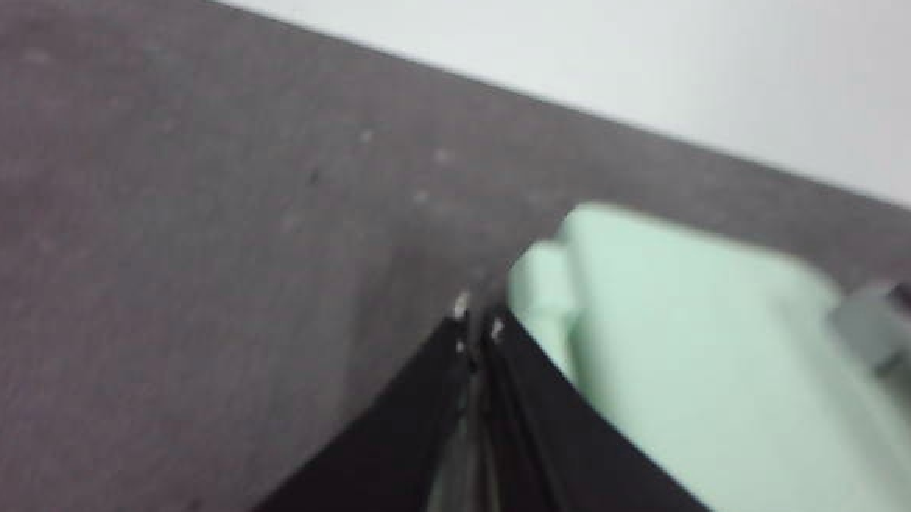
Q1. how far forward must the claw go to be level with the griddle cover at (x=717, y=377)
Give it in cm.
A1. Around 13.8 centimetres to go.

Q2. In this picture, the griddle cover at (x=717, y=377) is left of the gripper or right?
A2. That's right.

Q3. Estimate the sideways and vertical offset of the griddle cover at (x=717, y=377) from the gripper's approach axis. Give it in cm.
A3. Shift 9.7 centimetres right and 11.6 centimetres down.

